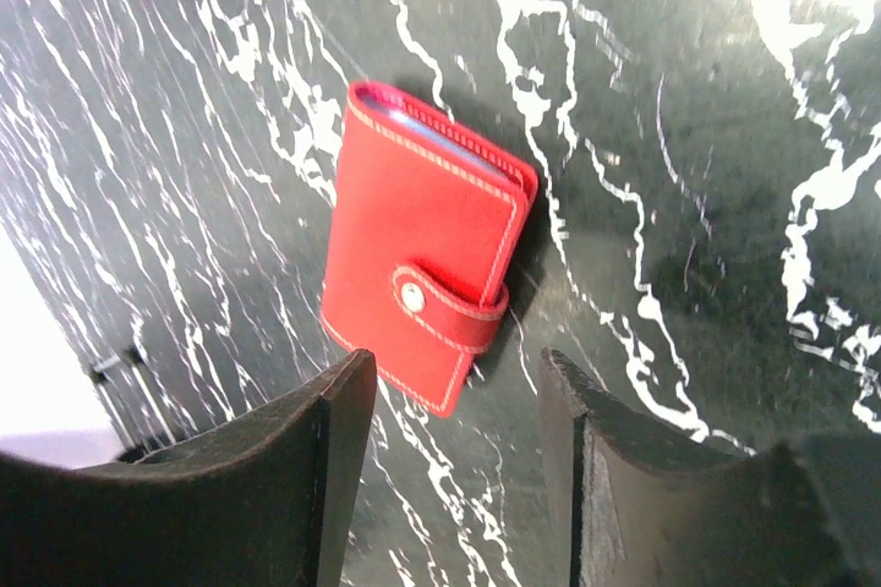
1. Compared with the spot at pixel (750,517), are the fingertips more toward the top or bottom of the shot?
top
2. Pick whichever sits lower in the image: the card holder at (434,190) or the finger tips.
the finger tips
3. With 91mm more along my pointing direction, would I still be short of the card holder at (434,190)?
no
